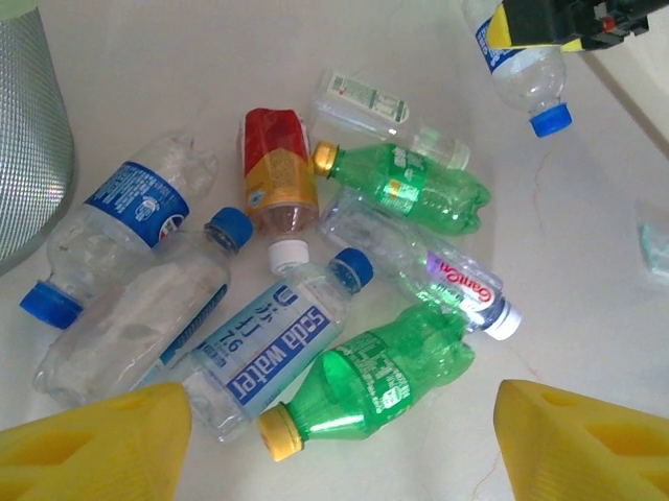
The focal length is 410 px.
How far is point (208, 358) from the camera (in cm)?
23.8
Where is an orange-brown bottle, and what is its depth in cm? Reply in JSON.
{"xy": [282, 198], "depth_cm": 30.3}
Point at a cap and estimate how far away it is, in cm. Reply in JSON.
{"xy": [49, 305], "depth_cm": 24.4}
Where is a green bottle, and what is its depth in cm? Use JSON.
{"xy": [361, 383], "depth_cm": 25.5}
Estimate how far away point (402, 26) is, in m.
0.540
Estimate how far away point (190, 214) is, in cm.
33.3
